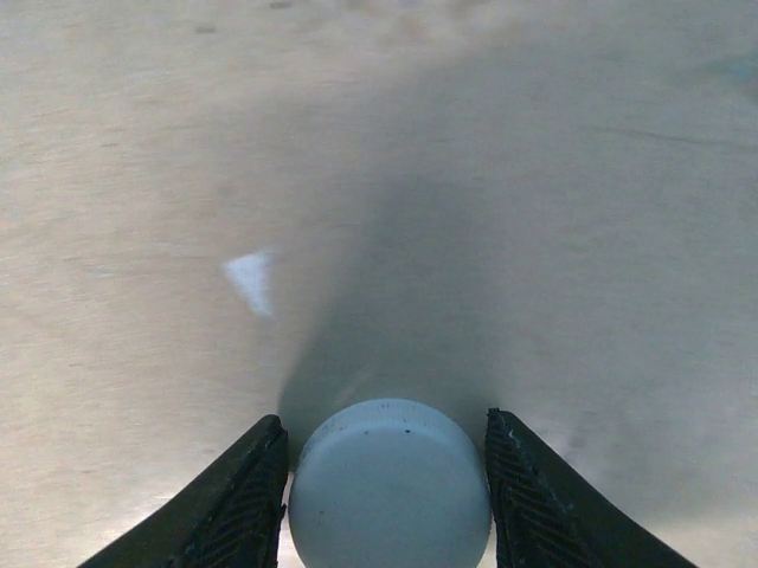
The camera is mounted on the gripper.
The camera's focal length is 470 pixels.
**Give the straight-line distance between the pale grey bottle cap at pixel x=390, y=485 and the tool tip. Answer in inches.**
0.4in

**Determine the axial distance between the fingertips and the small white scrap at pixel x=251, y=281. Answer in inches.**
0.6in

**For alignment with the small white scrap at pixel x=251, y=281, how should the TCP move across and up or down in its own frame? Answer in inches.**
left: 1.1in; up: 1.1in

